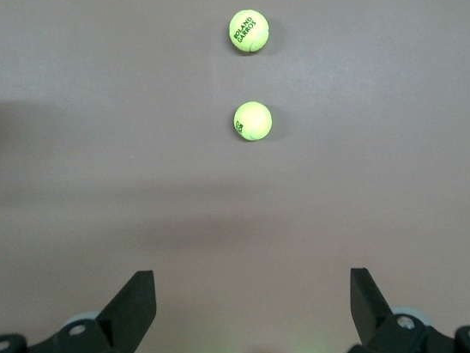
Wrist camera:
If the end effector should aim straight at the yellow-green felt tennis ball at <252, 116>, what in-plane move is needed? 2.3 cm left, 7.7 cm up
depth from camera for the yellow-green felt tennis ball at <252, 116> 56.6 cm
